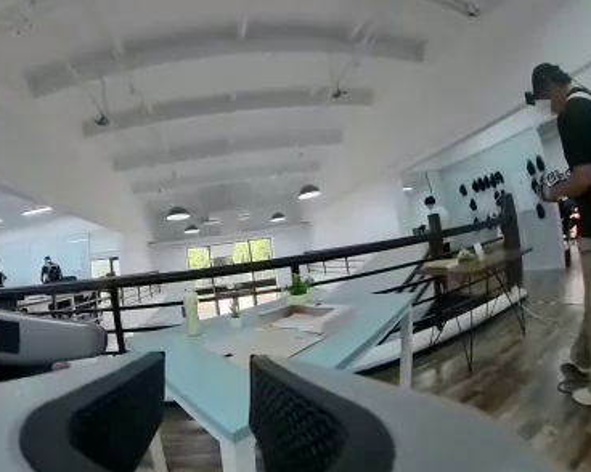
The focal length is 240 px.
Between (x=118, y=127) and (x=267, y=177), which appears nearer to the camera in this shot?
(x=118, y=127)

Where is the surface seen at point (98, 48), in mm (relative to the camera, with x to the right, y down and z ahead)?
(-2026, -2243, 1757)

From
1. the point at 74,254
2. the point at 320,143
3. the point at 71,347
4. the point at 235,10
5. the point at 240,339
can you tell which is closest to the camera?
the point at 71,347

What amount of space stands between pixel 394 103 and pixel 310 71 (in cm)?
177.2

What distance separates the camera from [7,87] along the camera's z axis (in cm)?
128.0

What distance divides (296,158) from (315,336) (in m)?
6.280

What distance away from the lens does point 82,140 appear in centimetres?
308.7

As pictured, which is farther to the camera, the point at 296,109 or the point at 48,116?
the point at 296,109

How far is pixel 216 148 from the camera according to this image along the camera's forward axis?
5.111m

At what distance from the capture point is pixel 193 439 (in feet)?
3.718

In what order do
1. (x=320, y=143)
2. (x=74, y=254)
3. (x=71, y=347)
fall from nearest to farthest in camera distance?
(x=71, y=347), (x=74, y=254), (x=320, y=143)

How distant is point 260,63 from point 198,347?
3.759 metres

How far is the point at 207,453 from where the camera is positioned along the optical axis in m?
1.041

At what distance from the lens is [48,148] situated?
2273mm

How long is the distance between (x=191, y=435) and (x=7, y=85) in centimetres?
416.8

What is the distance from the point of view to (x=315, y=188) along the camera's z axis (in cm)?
551.4

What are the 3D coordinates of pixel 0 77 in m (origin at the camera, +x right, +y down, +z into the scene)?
(-3.124, -1.963, 1.122)

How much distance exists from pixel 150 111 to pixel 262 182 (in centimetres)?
431.0

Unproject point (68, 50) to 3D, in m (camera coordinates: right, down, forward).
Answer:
(-2.317, -2.207, 1.533)

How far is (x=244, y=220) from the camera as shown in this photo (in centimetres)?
777.4

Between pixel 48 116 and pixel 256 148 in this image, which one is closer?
pixel 48 116

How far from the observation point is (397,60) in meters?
3.389

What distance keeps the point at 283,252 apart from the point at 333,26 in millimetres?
6222
